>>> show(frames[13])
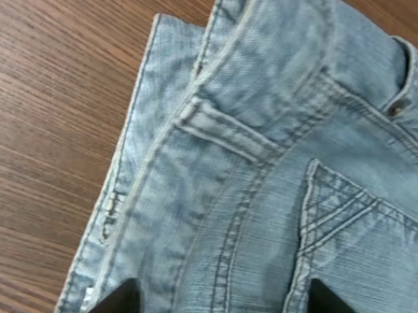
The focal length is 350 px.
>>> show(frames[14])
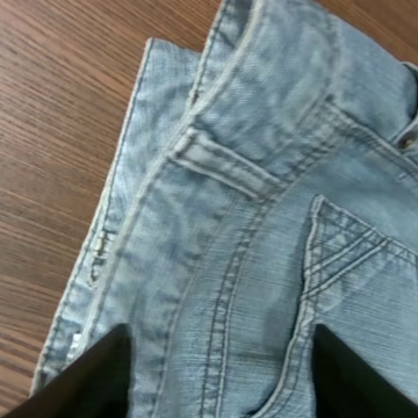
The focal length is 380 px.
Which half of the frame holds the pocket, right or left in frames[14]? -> right
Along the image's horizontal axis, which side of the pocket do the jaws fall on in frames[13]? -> left
